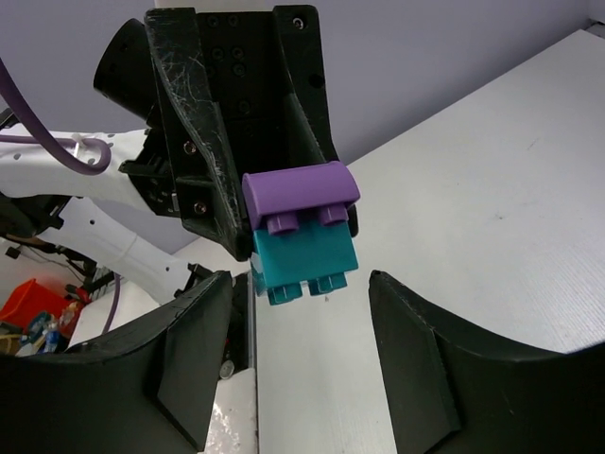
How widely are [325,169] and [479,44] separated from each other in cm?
71.9

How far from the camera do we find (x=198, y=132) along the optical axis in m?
0.148

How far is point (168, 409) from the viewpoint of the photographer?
0.081 metres

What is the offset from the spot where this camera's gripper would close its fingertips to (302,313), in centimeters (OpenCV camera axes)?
(0.4, 11.9, 44.4)

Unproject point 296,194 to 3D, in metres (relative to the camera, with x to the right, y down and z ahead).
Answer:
(-0.001, -0.009, 0.111)

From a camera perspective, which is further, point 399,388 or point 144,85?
point 144,85

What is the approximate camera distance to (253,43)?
0.181 metres

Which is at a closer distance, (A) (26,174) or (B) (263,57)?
(B) (263,57)

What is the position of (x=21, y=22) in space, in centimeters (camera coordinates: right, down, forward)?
(-44.0, -32.2, 58.4)

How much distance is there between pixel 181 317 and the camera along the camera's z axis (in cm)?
9.4

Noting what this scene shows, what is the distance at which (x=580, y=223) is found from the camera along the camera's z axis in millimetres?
437

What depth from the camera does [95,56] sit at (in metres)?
0.625

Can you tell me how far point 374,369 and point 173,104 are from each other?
1.375 ft

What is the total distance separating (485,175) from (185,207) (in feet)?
1.667

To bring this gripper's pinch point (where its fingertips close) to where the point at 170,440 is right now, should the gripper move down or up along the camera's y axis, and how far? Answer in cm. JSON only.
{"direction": "down", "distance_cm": 2.7}

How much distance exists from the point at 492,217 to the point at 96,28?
2.215ft

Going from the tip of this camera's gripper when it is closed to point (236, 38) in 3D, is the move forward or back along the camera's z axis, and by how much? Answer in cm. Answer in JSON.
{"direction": "forward", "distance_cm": 3.0}

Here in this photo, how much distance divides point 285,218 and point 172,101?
83 millimetres

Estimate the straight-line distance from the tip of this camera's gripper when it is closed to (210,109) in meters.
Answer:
0.078

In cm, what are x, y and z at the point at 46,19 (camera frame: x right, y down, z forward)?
(-40.1, -32.7, 58.4)

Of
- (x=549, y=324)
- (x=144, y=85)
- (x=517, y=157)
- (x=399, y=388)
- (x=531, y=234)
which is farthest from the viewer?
(x=517, y=157)

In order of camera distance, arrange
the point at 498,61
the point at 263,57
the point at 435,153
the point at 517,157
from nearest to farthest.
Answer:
1. the point at 263,57
2. the point at 517,157
3. the point at 435,153
4. the point at 498,61

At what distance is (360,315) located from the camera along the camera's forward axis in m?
0.531

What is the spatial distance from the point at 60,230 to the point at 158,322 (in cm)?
43.4

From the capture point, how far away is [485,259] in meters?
0.477

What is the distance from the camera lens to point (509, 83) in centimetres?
64.7

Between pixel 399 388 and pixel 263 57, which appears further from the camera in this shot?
pixel 263 57
